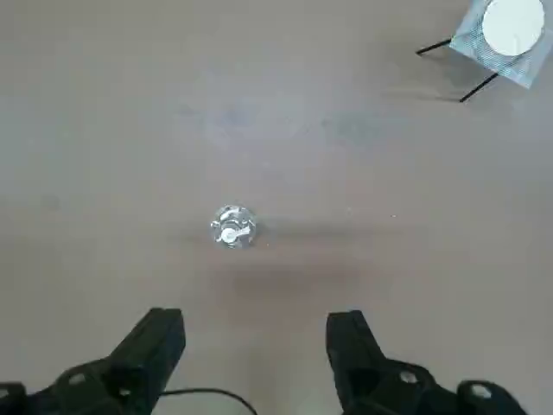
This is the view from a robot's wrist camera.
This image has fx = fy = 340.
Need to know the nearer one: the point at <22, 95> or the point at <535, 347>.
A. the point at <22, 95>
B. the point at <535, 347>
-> A. the point at <22, 95>
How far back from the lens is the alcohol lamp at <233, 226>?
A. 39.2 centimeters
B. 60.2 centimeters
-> B. 60.2 centimeters
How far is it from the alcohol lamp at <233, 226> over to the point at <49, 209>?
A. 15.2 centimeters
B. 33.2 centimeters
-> B. 33.2 centimeters
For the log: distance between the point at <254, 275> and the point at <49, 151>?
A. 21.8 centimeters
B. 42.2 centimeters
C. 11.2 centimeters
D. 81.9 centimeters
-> B. 42.2 centimeters
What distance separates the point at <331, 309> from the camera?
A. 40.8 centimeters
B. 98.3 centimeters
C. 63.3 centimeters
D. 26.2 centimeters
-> C. 63.3 centimeters
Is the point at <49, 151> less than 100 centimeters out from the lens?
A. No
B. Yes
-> B. Yes
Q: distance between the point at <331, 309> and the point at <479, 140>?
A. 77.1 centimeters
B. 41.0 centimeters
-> B. 41.0 centimeters
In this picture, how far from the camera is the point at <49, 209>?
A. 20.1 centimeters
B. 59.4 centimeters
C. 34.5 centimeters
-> B. 59.4 centimeters
